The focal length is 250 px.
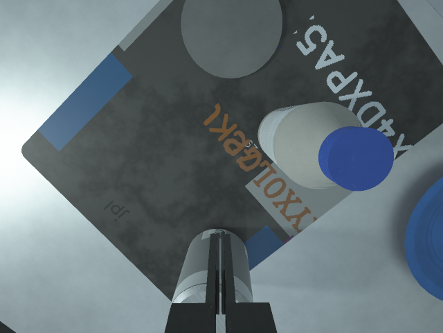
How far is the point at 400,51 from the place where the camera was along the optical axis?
0.263 metres

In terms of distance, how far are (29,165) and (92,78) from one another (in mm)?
131

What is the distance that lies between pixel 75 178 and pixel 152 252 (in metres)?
0.129

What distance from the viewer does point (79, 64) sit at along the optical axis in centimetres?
27.6

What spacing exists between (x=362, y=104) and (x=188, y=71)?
19.4 cm

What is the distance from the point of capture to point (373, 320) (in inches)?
12.85

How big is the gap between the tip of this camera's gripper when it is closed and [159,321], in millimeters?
272

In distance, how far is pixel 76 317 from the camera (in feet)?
1.116

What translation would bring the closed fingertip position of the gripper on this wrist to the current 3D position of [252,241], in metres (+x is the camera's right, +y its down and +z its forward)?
(0.039, 0.046, 0.175)

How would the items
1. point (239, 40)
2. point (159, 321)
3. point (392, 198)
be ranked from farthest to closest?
point (159, 321) → point (392, 198) → point (239, 40)

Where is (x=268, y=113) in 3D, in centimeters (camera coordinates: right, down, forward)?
(5.2, -5.9, 27.9)

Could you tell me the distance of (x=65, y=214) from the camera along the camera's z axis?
0.312m

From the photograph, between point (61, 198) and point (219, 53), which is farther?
point (61, 198)

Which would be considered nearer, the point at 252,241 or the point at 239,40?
the point at 239,40

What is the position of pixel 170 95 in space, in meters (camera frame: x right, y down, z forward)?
(-0.056, -0.079, 0.279)

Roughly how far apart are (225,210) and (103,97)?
191mm

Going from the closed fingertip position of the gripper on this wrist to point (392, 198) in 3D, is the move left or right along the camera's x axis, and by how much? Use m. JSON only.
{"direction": "right", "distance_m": 0.200}

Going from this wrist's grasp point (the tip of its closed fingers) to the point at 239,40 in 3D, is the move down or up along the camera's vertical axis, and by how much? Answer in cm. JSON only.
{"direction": "up", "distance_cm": 17.6}

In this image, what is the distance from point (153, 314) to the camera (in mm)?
335

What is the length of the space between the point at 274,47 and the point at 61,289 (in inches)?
15.69

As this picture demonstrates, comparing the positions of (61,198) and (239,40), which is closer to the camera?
(239,40)

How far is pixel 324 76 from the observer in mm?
270

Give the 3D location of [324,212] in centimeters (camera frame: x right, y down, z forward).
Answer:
(12.2, 5.5, 29.9)

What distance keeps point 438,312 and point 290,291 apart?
19.1 centimetres

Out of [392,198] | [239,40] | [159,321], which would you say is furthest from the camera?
[159,321]

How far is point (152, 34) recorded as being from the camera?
10.53 inches

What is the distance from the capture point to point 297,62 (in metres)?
0.268
